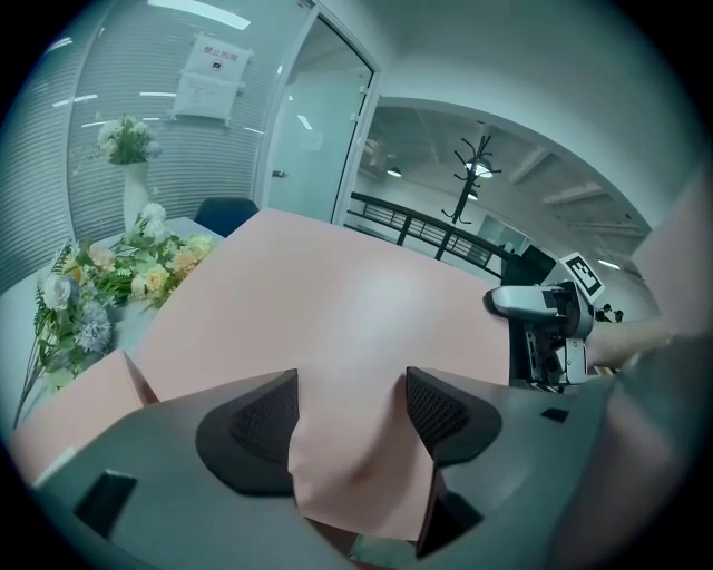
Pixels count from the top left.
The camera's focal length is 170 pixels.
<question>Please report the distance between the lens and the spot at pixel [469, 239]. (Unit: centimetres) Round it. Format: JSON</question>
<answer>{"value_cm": 136}</answer>
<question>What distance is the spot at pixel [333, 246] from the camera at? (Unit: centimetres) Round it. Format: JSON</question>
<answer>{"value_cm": 16}</answer>
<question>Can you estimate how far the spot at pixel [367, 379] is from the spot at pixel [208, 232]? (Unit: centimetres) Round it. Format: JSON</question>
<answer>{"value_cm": 67}</answer>
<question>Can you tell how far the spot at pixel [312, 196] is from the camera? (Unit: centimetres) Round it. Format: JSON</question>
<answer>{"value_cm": 173}</answer>
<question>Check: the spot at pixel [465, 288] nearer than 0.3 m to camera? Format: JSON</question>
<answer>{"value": true}</answer>
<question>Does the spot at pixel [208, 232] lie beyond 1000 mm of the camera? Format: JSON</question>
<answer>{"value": false}</answer>
